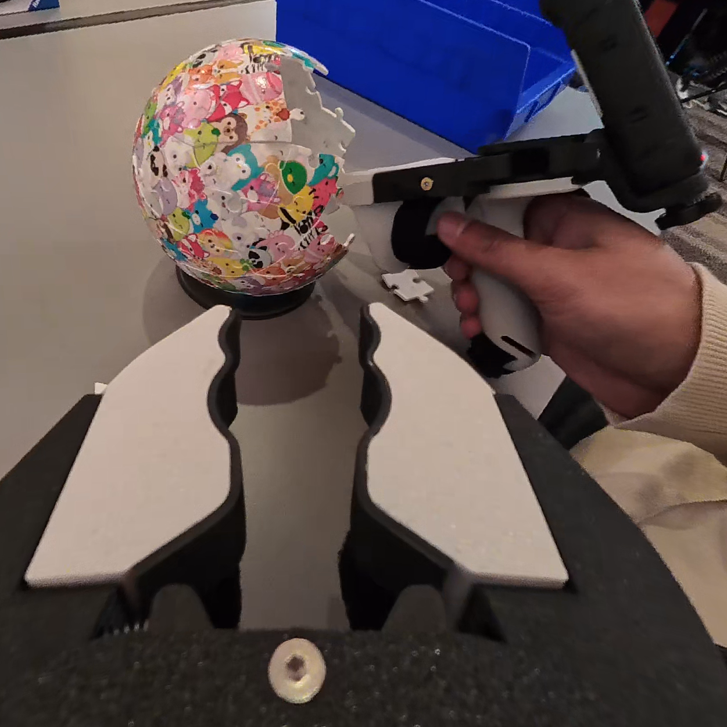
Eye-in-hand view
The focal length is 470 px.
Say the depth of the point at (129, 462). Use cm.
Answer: 7.4cm
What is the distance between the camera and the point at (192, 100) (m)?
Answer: 0.187m
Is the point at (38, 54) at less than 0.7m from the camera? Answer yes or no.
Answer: yes
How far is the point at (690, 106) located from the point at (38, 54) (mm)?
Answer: 3485mm
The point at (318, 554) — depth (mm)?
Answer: 211mm
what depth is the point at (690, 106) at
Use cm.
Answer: 288.9cm
